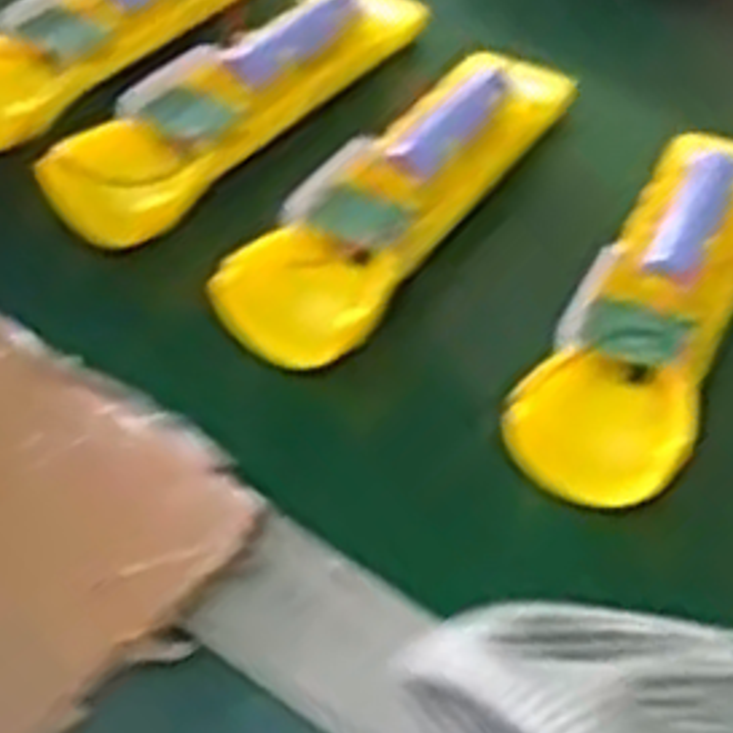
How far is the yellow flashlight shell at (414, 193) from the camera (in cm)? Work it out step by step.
Edges: (244, 349), (543, 66)
Actual span: about 14.3 cm
Span in the image = sqrt((543 - 244)^2 + (349 - 66)^2) = 412 px
Focal length: about 1710 px
Depth = focal length * actual span / span in the image = 1710 * 14.3 / 412 = 59.4 cm
